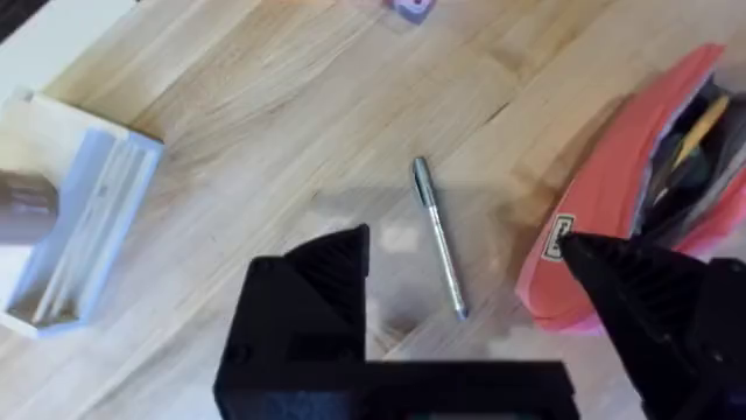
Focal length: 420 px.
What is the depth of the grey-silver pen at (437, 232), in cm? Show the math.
Real size ≈ 14.1 cm
Opposite edges: (417, 159), (461, 319)
Size in the image = √((461 - 417)² + (319 - 159)²) = 166 px
Depth = focal length × real size / size in the image = 420 × 14.1 / 166 = 35.7 cm
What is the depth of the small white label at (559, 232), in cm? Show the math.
Real size ≈ 3.8 cm
Opposite edges: (551, 261), (565, 214)
Size in the image = √((565 - 551)² + (261 - 214)²) = 49 px
Depth = focal length × real size / size in the image = 420 × 3.8 / 49 = 32.6 cm
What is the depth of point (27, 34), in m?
0.416
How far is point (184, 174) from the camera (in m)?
0.393
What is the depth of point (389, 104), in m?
0.384
